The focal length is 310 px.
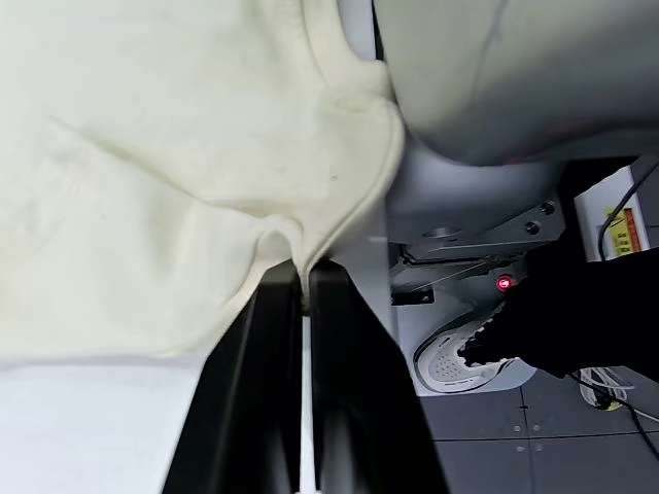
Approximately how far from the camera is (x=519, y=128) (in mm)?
108

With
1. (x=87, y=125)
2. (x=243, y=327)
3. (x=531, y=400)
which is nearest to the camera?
(x=243, y=327)

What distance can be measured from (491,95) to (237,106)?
0.099 m

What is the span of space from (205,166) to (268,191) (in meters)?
0.039

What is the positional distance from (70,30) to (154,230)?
133 millimetres

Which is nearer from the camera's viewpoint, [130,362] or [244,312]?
[244,312]

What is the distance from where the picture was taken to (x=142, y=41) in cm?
15.6

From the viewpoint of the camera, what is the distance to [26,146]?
150 millimetres

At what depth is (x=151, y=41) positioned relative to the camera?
0.509 ft

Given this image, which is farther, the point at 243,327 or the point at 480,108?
the point at 480,108

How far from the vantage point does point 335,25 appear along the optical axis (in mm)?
133

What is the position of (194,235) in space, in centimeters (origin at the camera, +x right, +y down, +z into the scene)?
(-5.4, -1.0, 12.3)

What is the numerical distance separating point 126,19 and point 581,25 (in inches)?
7.86

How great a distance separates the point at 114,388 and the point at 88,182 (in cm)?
9.2

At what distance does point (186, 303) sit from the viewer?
0.387 ft

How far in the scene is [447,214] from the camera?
15.3 centimetres

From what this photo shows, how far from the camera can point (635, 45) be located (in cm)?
7.6

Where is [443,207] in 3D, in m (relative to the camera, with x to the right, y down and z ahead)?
(0.052, -0.026, 0.147)

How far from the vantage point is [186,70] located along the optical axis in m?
0.148

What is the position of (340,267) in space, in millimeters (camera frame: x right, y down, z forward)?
(2, 1, 78)

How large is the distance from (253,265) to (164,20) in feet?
0.477

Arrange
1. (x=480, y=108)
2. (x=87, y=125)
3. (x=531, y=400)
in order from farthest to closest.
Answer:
(x=531, y=400)
(x=87, y=125)
(x=480, y=108)

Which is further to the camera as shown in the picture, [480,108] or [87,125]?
[87,125]
